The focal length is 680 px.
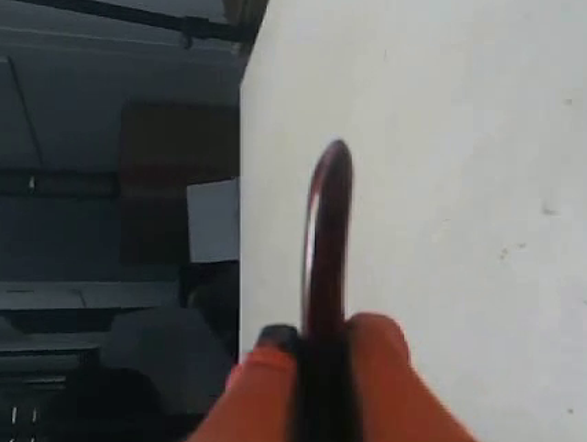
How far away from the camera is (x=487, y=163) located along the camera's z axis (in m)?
0.25

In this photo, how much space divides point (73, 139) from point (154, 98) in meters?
0.39

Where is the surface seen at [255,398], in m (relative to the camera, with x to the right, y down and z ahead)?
(-0.005, 0.023, 0.091)

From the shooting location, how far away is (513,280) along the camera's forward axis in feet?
0.76

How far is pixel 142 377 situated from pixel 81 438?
250mm

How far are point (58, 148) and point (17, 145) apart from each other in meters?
0.11

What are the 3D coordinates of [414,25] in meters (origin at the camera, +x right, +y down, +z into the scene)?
(0.058, -0.093, 0.317)

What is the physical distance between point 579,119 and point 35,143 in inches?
80.04

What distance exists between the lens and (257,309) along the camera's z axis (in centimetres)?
70.8

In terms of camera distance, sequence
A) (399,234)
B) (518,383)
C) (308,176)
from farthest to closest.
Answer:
1. (308,176)
2. (399,234)
3. (518,383)

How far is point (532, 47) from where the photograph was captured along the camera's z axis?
22.1cm

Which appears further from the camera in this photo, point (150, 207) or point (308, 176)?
point (150, 207)

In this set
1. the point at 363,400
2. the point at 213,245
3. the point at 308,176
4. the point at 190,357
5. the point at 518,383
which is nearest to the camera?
the point at 363,400

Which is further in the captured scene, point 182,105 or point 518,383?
point 182,105

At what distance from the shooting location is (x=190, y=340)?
1.71 meters

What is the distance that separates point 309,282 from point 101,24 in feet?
4.86

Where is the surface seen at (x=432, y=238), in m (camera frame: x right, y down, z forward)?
(0.061, 0.008, 0.296)

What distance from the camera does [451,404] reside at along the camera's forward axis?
0.904 ft

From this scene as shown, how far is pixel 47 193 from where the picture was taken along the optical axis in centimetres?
231.9

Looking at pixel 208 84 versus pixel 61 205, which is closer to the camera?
pixel 208 84

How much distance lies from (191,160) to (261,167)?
1.07 meters

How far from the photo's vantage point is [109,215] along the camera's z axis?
2.44 metres

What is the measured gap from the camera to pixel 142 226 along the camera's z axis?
1.90m
